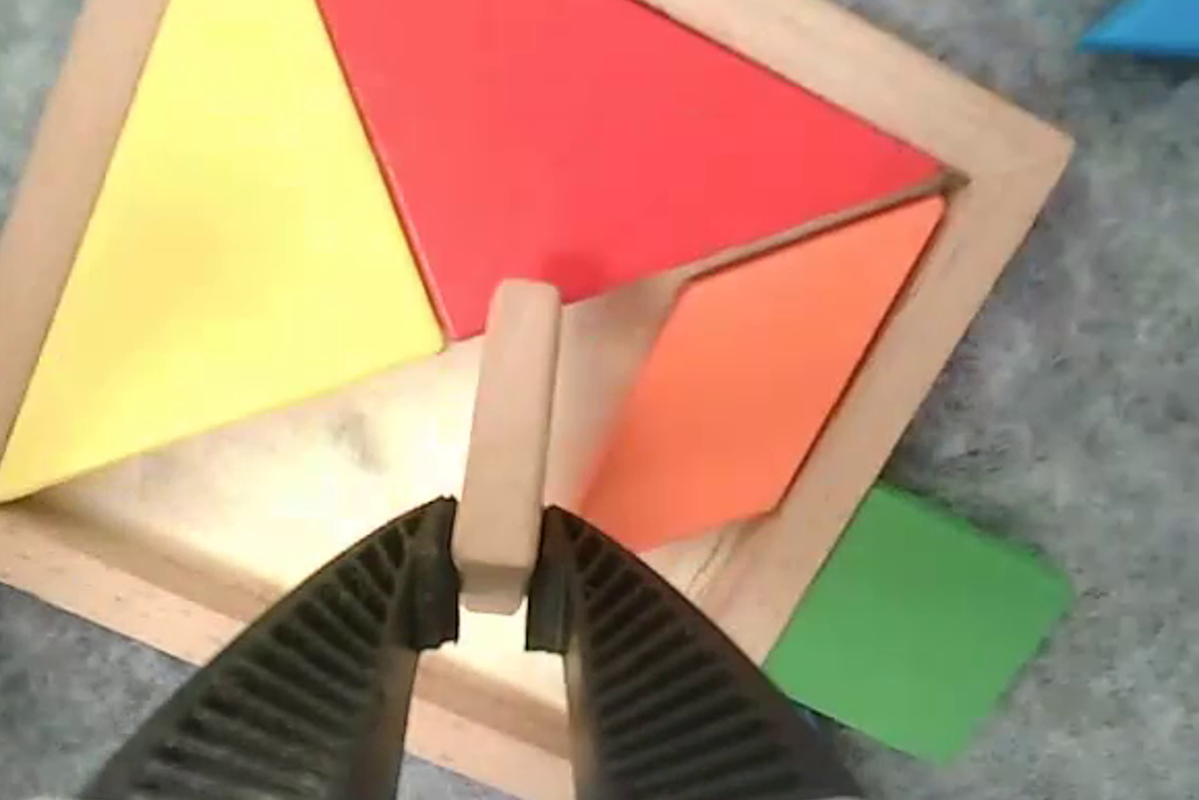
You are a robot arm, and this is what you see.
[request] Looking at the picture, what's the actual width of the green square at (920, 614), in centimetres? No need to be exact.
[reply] Approximately 3 centimetres.
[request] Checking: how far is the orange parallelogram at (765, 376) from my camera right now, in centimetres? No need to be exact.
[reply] 13 centimetres or so.
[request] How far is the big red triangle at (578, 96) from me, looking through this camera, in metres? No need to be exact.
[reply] It's roughly 0.12 metres from the lens.
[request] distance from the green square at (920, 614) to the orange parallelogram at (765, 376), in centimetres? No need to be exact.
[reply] Roughly 4 centimetres.
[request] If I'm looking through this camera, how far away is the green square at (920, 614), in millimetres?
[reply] Roughly 137 millimetres from the viewpoint.
